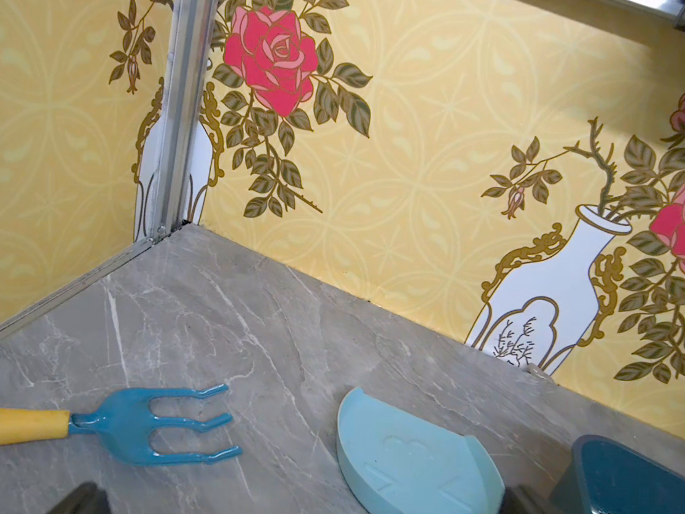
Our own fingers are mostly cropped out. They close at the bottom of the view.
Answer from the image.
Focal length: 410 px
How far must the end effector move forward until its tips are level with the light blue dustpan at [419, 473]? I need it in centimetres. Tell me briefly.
18.2 cm in the pointing direction.
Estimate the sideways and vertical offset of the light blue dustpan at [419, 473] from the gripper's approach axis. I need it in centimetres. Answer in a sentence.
It's 10.5 cm right and 21.5 cm down.
